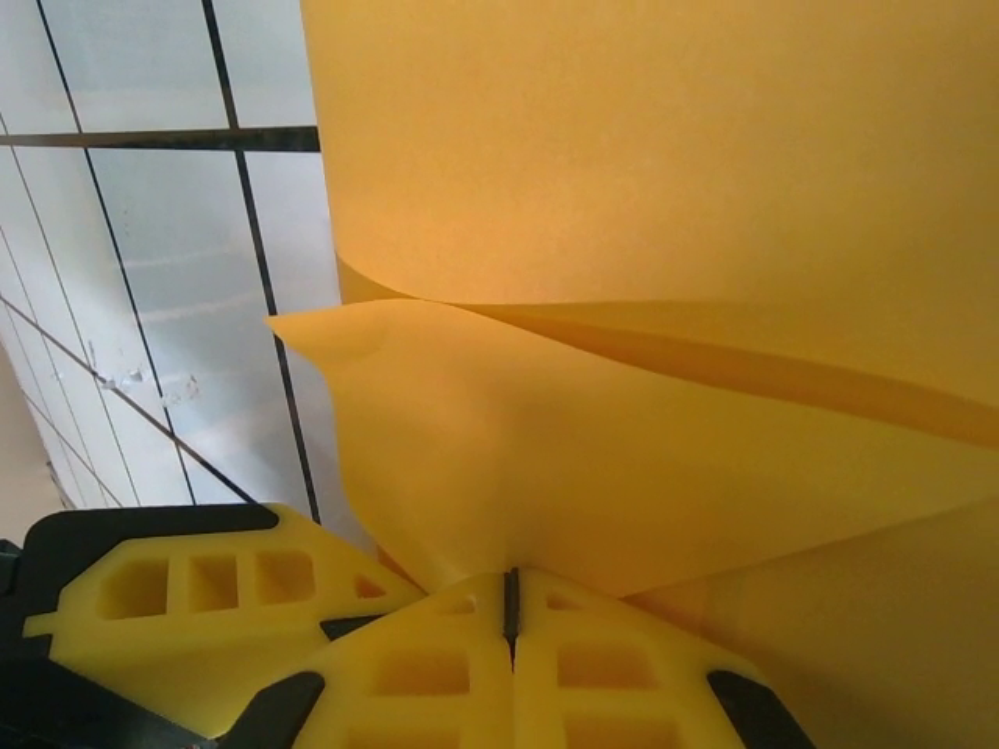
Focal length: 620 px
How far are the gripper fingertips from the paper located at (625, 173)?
64 mm.

